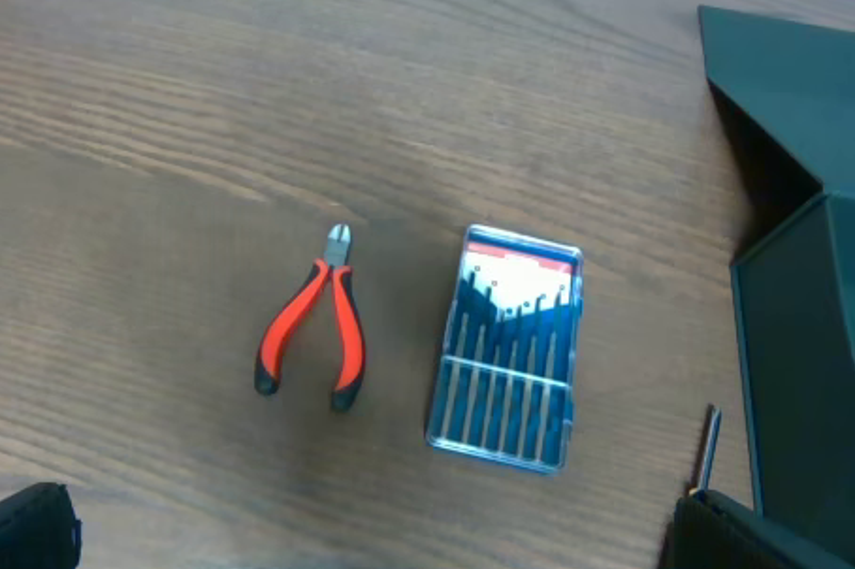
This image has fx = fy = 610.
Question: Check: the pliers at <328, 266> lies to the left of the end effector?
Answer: Yes.

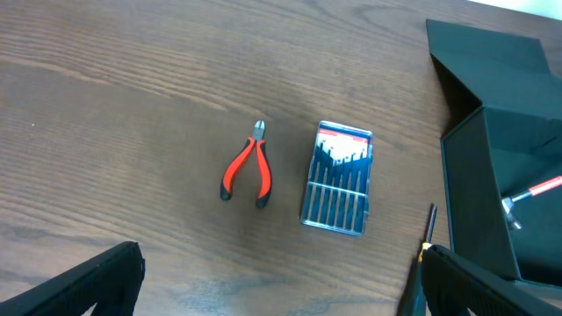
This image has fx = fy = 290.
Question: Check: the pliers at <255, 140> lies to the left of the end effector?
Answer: Yes.

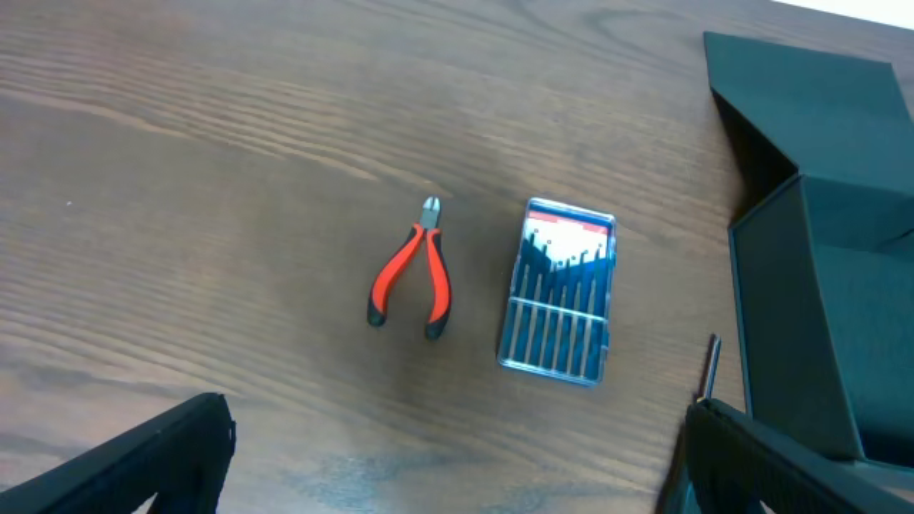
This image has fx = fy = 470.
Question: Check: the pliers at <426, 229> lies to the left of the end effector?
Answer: Yes.

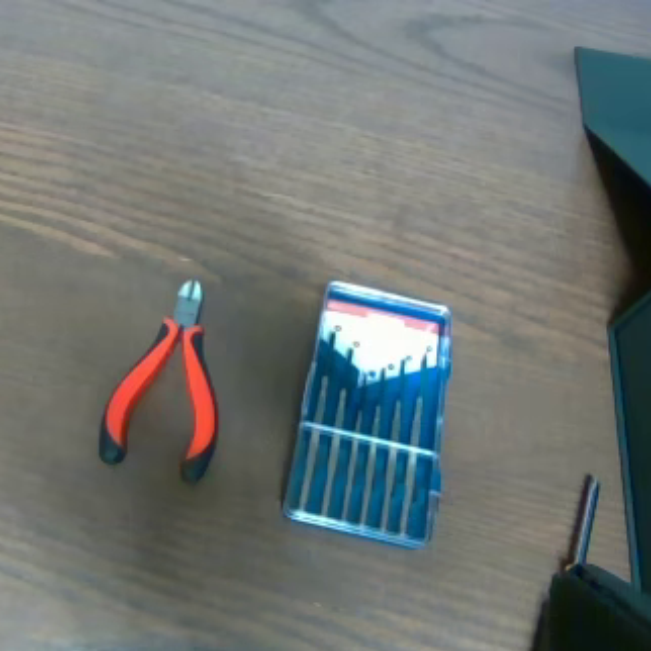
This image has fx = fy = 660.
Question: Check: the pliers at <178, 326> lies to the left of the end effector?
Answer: Yes.

